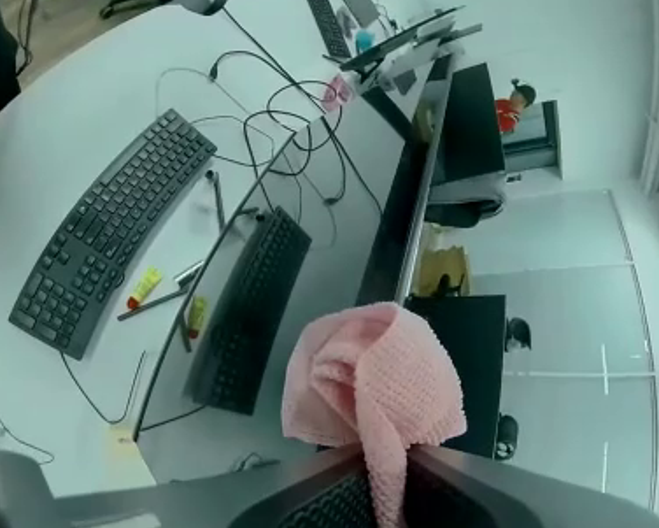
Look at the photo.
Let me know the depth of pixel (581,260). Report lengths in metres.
1.945

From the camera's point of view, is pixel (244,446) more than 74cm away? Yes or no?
No.

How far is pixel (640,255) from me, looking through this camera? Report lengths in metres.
1.511

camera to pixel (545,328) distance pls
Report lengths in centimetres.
184.8

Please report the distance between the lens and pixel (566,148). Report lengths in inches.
88.9

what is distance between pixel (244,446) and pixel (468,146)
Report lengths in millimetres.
1124

